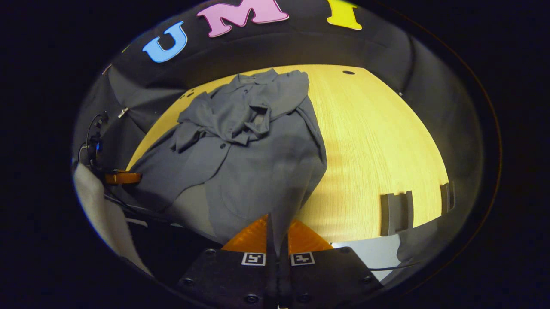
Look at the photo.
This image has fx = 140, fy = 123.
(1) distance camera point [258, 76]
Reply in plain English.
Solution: Point [258, 76] has a depth from the camera of 38.5 cm.
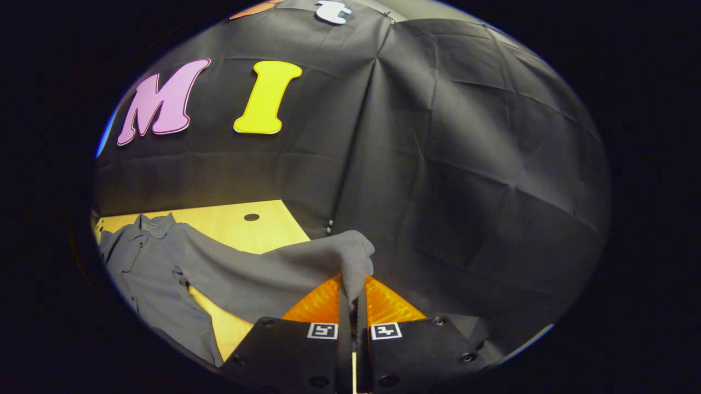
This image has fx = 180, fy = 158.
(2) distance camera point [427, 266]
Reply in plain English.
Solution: Point [427, 266] has a depth from the camera of 58.1 cm.
